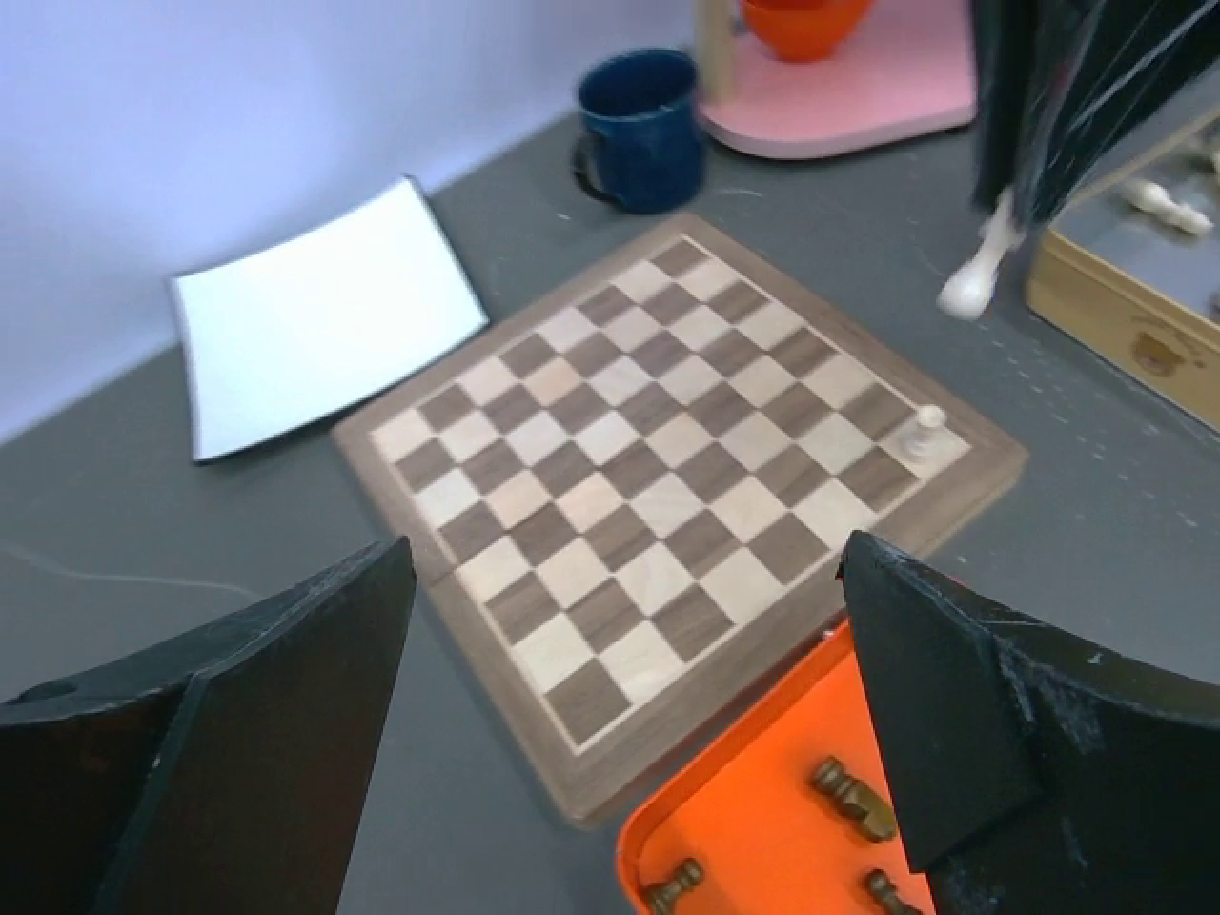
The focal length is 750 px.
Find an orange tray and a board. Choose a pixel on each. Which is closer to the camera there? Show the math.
Orange tray: at (738, 811), depth: about 32.6 cm
Board: at (630, 481), depth: about 40.8 cm
Compare the depths: 32.6 < 40.8
Answer: orange tray
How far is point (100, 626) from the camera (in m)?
0.448
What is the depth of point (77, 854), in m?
0.063
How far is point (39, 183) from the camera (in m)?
0.504
